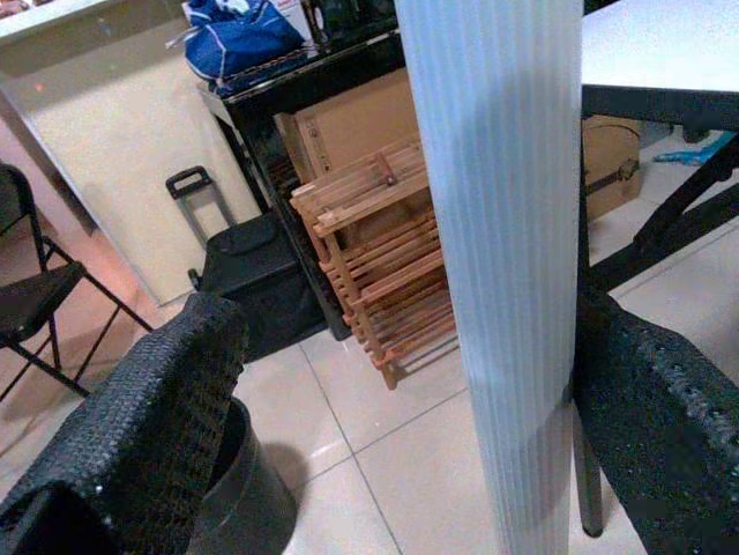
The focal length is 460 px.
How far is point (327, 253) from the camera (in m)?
1.06
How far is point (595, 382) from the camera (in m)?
0.08
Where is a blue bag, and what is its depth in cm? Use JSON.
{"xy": [229, 41], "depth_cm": 114.7}
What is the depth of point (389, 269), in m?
1.06
